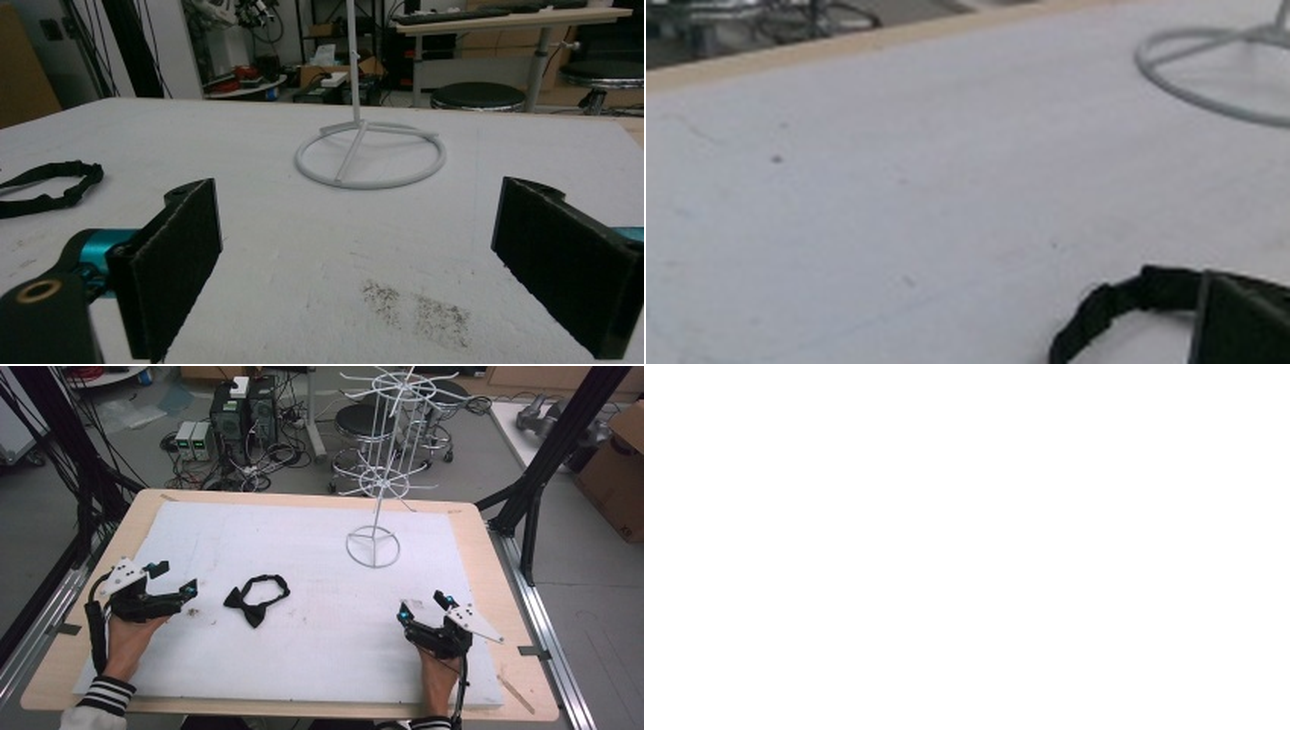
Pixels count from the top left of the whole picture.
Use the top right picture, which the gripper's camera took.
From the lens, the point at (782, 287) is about 26.6 centimetres away.
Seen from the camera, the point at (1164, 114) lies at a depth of 43.8 centimetres.
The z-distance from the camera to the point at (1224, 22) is 58.6 centimetres.
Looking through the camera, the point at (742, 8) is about 121.9 centimetres away.
